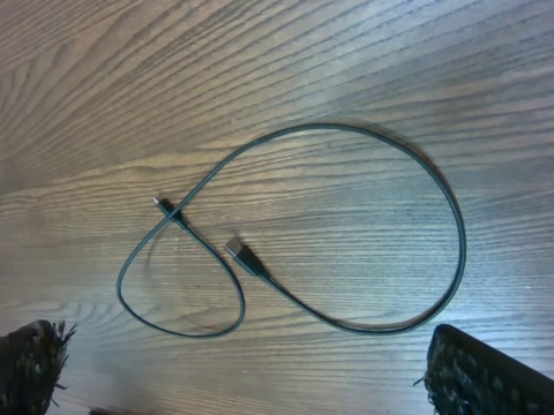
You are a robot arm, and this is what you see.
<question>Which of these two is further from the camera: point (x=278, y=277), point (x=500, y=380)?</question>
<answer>Point (x=278, y=277)</answer>
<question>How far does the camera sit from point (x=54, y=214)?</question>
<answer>~425 millimeters</answer>
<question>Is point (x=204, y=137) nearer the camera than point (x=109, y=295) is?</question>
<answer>Yes</answer>
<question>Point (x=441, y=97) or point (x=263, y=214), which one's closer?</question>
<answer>Point (x=441, y=97)</answer>
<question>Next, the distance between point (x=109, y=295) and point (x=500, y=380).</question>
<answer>~451 millimeters</answer>
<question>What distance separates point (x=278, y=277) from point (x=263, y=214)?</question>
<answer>~61 millimeters</answer>
